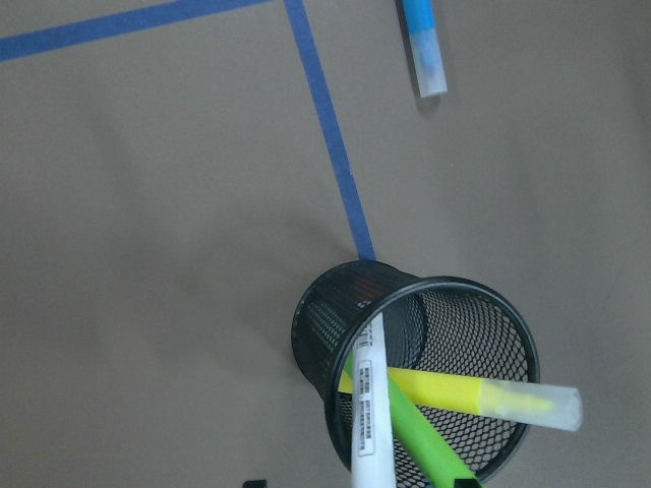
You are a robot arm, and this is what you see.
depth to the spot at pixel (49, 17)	22.5 cm
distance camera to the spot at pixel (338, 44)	26.0 cm
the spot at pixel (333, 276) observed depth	26.0 cm
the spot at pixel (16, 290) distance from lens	23.0 cm
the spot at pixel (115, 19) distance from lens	23.2 cm
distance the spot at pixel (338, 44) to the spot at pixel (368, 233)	10.6 cm
